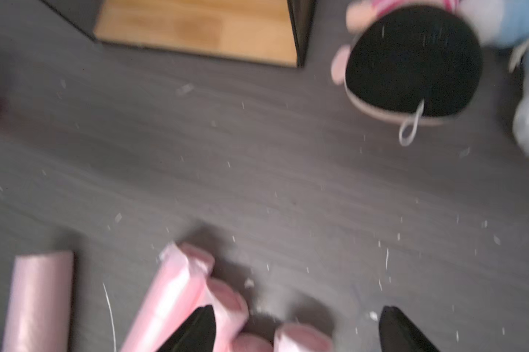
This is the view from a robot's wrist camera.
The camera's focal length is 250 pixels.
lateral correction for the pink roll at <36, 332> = Left.
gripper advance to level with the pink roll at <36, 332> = 10.3 cm.
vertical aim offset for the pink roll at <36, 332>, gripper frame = Down 17.1 cm.
